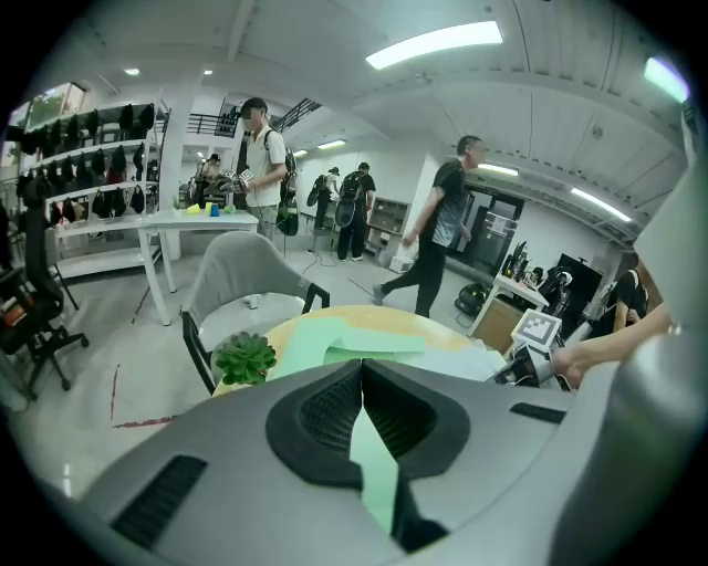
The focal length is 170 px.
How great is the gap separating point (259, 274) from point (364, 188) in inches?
91.89

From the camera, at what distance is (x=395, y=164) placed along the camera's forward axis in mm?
2981

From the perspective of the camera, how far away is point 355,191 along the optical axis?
2.435 meters

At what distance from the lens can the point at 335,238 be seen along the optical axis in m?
3.461

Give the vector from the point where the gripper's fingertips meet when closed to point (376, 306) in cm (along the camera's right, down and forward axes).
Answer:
(5.3, 2.0, 36.9)

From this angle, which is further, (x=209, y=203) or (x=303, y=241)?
(x=303, y=241)

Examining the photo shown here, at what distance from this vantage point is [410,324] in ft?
1.439

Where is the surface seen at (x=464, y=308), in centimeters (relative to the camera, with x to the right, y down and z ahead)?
(161.9, 41.4, 223.3)

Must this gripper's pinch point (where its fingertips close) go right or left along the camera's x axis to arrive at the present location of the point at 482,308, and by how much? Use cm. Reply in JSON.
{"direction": "right", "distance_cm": 136.3}

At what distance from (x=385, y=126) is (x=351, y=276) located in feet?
10.162

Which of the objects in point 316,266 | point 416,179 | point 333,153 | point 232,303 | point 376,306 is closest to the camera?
point 376,306

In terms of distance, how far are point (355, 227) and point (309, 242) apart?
92.3 centimetres

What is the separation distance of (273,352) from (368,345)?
16.6 cm

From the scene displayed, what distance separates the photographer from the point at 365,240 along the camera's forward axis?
11.704ft

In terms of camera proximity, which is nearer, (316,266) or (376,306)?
(376,306)

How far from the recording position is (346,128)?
307.6 centimetres

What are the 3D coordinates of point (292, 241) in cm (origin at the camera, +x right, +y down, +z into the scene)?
(-109.9, -69.7, 278.0)

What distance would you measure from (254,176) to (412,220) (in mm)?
2838

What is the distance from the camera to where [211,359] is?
451mm

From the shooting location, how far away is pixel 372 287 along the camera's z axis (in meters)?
2.268

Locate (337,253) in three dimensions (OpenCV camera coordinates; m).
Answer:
(-0.322, -0.506, 3.015)

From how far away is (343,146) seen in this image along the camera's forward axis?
12.509 feet

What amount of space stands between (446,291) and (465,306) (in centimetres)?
68.8

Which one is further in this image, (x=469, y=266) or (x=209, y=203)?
(x=469, y=266)

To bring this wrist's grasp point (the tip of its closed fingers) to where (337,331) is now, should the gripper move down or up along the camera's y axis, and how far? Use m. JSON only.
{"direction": "down", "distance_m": 0.032}

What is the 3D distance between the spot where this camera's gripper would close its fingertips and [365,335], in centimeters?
20.7

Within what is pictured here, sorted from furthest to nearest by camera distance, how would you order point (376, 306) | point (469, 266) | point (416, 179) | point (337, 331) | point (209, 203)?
1. point (469, 266)
2. point (416, 179)
3. point (209, 203)
4. point (376, 306)
5. point (337, 331)
